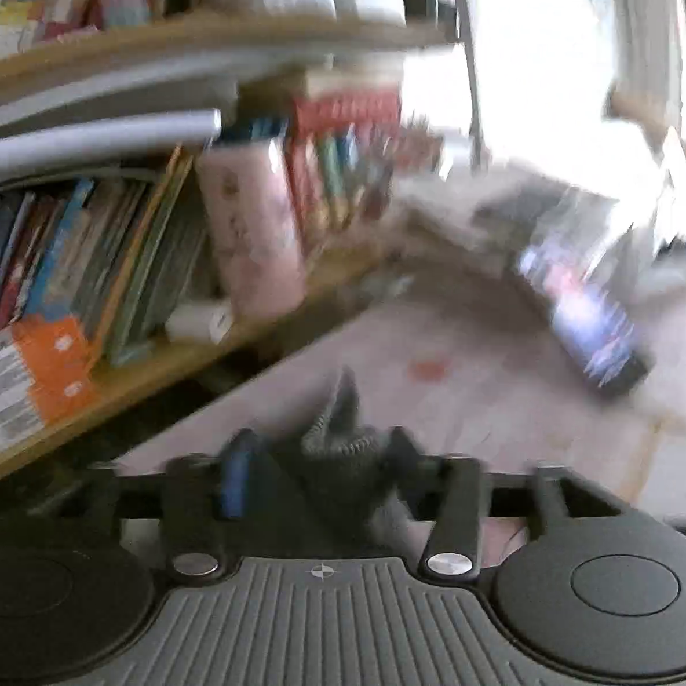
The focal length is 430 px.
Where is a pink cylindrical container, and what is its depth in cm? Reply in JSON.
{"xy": [241, 177], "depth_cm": 44.1}
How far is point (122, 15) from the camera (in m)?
0.31
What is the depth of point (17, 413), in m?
0.34
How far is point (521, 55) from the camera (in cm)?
117.5
